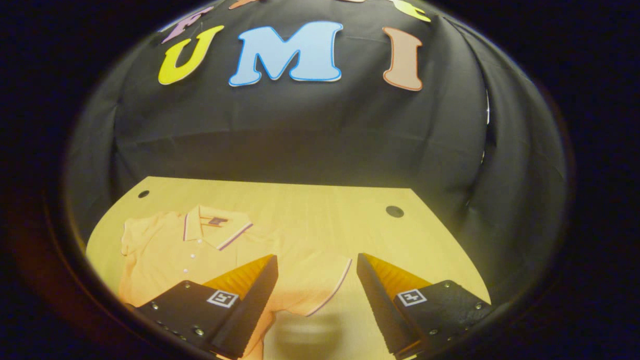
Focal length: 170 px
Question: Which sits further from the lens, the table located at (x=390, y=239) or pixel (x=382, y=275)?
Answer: table located at (x=390, y=239)

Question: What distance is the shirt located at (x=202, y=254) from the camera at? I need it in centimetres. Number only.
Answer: 23.1

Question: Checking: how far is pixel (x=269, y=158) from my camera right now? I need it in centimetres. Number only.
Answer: 50.2

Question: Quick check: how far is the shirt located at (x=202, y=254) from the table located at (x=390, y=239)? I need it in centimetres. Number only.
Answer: 39.8

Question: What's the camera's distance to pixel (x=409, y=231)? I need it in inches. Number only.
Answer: 13.8

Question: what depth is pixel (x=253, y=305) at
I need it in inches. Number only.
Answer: 2.8

